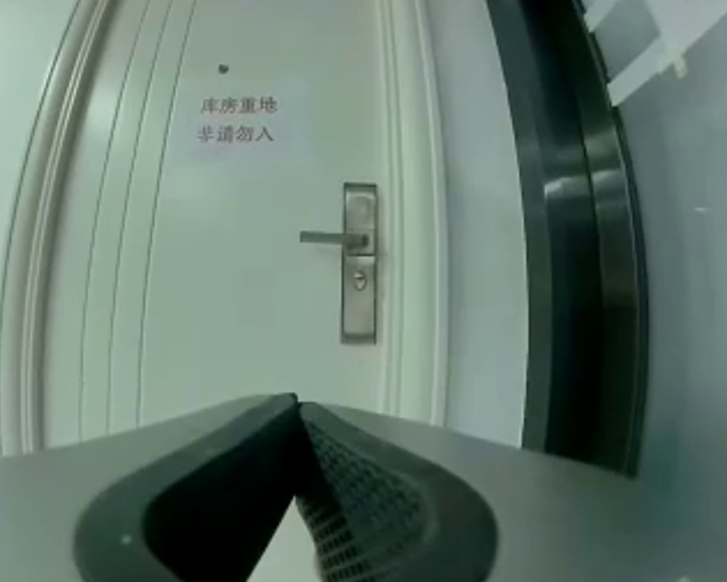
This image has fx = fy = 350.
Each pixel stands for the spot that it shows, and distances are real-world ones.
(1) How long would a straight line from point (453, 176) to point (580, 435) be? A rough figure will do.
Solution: About 60 centimetres.
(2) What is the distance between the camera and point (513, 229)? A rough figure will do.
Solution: Maybe 74 centimetres.
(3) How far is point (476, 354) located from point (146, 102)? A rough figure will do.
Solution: Close to 98 centimetres.
